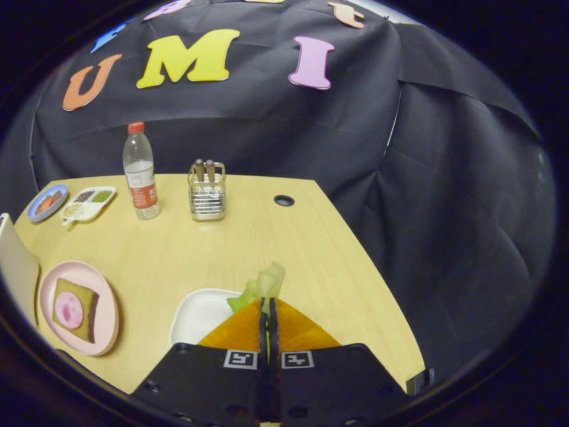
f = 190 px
Find the distance between the wooden table at (176, 249) and the camera. Answer: approximately 302 mm
Find the distance between the white tray at (197, 314) and the camera. Answer: approximately 207 mm
Find the distance between the surface at (144, 109) and the camera. Answer: approximately 445 mm
Find the distance between the surface at (230, 239) and the camera. Answer: approximately 356 mm
Find the distance between the surface at (122, 288) and the camera. Answer: approximately 195 mm
